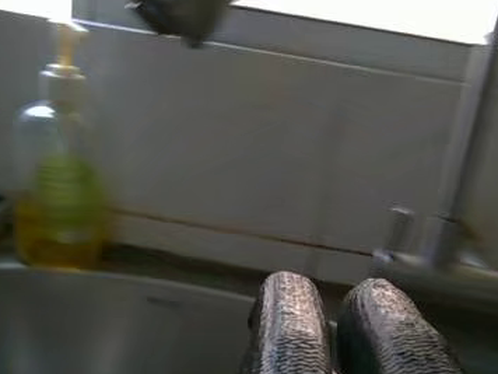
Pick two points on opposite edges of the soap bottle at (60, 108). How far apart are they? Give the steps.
Actual size ~ 18.7 cm
Edge pixels: (60, 21), (60, 266)
Size in the image = 266 - 21 = 245 px
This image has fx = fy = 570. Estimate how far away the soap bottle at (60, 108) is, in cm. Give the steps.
Depth = focal length * actual size / size in the image = 570 * 18.7 / 245 = 43.5 cm
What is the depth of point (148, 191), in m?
0.50
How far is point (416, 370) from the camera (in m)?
0.07
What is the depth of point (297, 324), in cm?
7.6
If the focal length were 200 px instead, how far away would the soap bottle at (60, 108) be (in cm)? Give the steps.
Depth = focal length * actual size / size in the image = 200 * 18.7 / 245 = 15.3 cm
